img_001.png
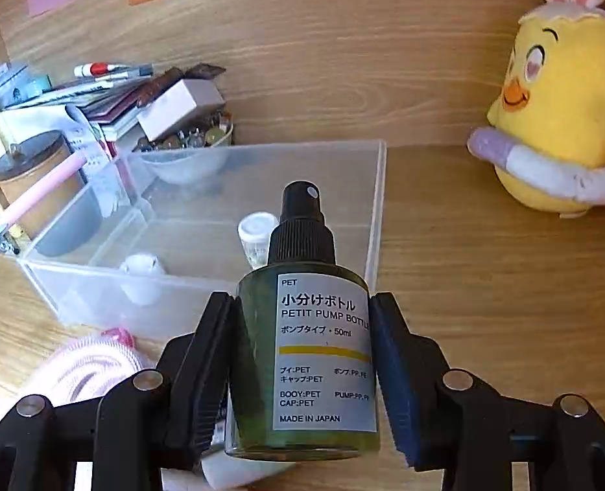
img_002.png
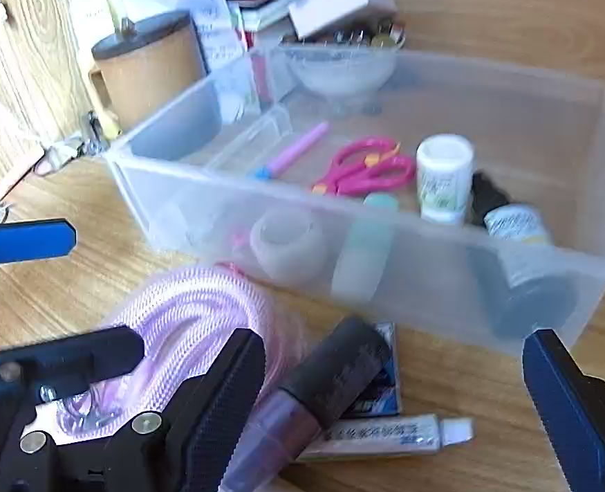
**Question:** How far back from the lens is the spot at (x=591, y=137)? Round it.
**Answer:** Around 22 cm.

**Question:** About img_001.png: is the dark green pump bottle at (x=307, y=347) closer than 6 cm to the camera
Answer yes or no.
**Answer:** No.

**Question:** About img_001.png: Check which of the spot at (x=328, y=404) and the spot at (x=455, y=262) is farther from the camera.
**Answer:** The spot at (x=455, y=262).

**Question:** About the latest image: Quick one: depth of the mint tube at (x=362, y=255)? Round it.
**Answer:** Around 17 cm.

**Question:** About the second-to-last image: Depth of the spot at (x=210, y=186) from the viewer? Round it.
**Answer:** Around 37 cm.

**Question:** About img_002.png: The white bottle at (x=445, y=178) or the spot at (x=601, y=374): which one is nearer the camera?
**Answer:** The spot at (x=601, y=374).

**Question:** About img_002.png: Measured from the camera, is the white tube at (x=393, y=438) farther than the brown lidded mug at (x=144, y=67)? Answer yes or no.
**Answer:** No.

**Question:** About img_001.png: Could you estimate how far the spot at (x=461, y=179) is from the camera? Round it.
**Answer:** Around 37 cm.

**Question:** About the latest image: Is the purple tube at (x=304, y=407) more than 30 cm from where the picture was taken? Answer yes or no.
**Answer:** No.

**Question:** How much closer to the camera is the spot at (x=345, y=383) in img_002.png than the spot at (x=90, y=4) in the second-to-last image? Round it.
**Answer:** 23 cm.

